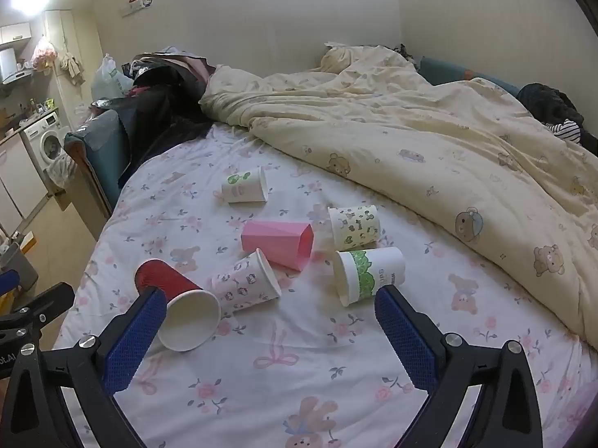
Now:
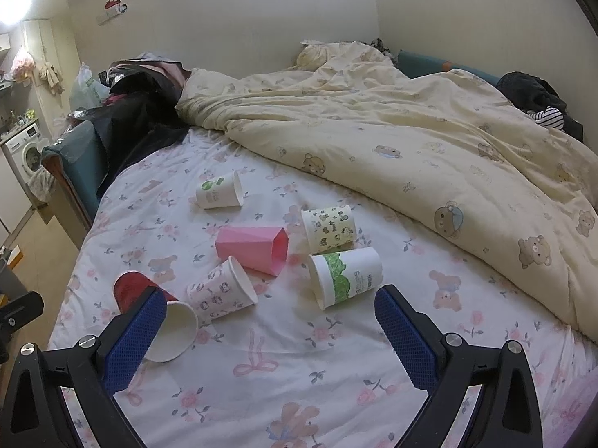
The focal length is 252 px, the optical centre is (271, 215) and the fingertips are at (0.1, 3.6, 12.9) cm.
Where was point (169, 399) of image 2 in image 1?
[185, 390]
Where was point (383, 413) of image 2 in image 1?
[398, 411]
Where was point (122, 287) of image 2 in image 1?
[143, 275]
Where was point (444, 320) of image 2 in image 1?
[459, 322]
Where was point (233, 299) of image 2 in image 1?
[259, 291]
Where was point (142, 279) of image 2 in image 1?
[164, 268]
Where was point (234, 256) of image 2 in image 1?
[260, 249]
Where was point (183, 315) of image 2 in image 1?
[204, 306]
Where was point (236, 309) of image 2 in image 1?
[260, 301]
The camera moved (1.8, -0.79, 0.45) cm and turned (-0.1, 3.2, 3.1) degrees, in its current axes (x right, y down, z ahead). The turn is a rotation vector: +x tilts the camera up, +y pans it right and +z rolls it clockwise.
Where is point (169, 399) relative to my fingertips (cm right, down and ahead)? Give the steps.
Match in image 1: (185, 390)
Lens distortion: too large to triangulate
Depth by eye ≈ 21.3 cm
Right of the camera ≈ -11.6 cm
Down from the camera ≈ 21.1 cm
Offset = (right, down, depth) − fingertips = (-11.6, 21.1, 21.3) − (0.1, 3.6, 12.9) = (-11.7, 17.5, 8.4) cm
Between the fingers? no
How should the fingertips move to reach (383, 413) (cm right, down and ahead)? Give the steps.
Match in image 1: (398, 411)
Lens distortion: large, but it has little effect on this depth
With the camera's turn undone = (398, 411) rotated by (0.1, -3.2, -3.1) degrees = (391, 398)
Shift in y = 398 − 413 = -15 px
Pixels from centre = 398 − 215 = 183 px
Depth = (focal length × move down − pixels from centre × move ahead) ÷ shift = (252 × (-0.79) − 183 × 0.45) ÷ (-15) = (-199.08 − 82.35) ÷ (-15) = -281.43 ÷ (-15) = 18.8 cm
Right of the camera ≈ 12.1 cm
Down from the camera ≈ 21.3 cm
Offset = (right, down, depth) − fingertips = (12.1, 21.3, 18.8) − (0.1, 3.6, 12.9) = (12.0, 17.7, 5.9) cm
Between the fingers? no
